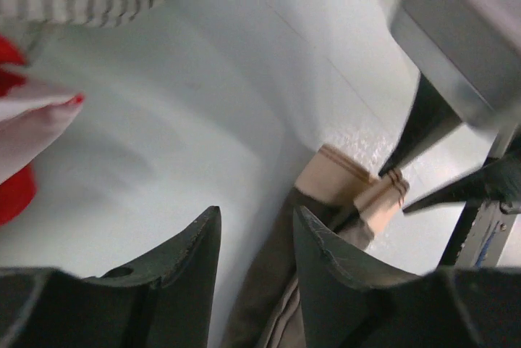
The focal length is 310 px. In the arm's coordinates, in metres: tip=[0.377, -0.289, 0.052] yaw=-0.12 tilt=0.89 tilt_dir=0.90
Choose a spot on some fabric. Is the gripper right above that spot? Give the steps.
Fabric: at (12, 112)
Going straight down, the gripper lands at: (216, 197)
Error right in the picture ≈ -0.088 m
Error up in the picture ≈ 0.046 m
Picture right, in the arm's axes = (cos(yaw), sin(yaw)) = (cos(-0.12), sin(-0.12)) = (0.993, -0.120)
Picture up, in the arm's axes = (-sin(yaw), cos(yaw)) = (0.120, 0.993)
Move = error right × picture right + error up × picture up = -0.088 × (0.993, -0.120) + 0.046 × (0.120, 0.993) = (-0.082, 0.056) m
Target = tip + move = (0.377, -0.289) + (-0.082, 0.056) = (0.295, -0.233) m
Distance to move = √((-0.082)² + 0.056²) = 0.099 m
Lined up (within 0.02 m)? 0.099 ≥ 0.02, so no
